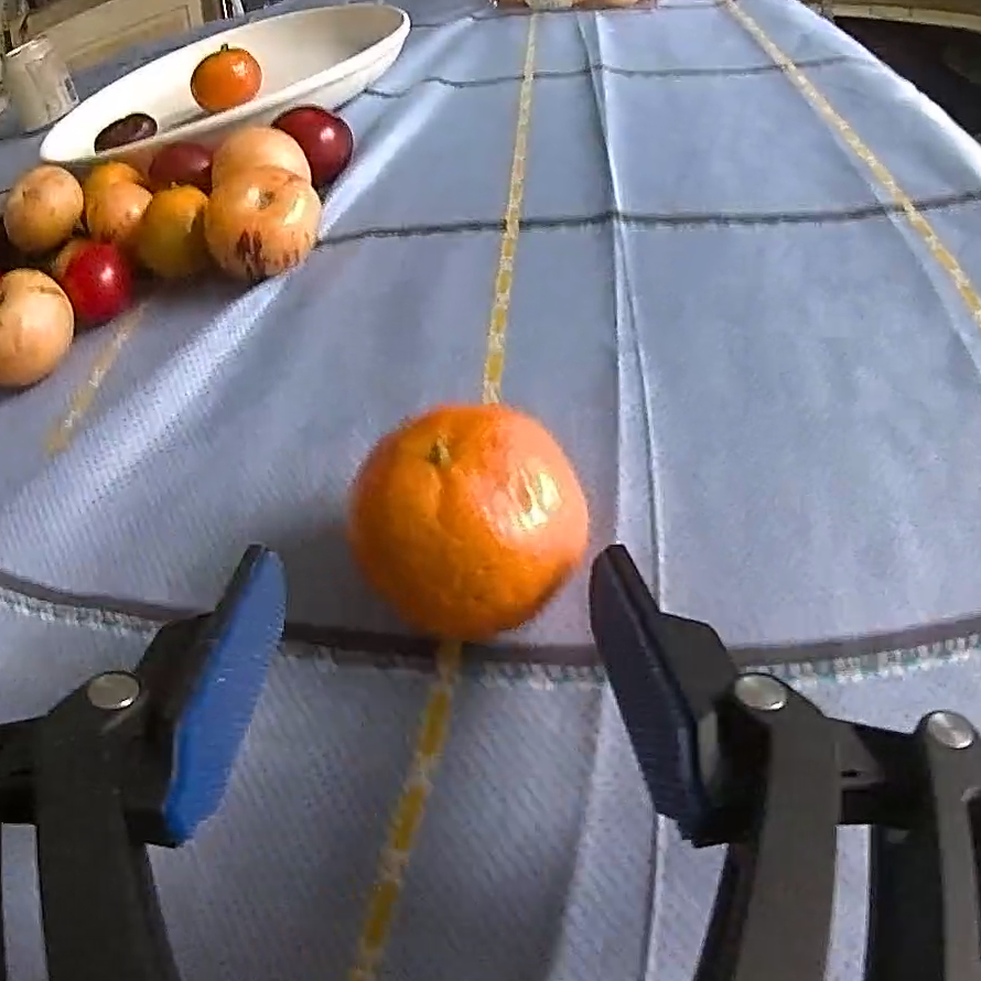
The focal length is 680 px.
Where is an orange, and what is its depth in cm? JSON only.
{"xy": [465, 510], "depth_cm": 11.7}
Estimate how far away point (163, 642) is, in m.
0.085
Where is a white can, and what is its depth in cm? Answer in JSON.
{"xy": [36, 82], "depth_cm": 53.2}
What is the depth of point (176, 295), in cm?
26.2
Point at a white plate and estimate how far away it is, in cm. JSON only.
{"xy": [348, 38], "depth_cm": 44.7}
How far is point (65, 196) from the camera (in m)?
0.268
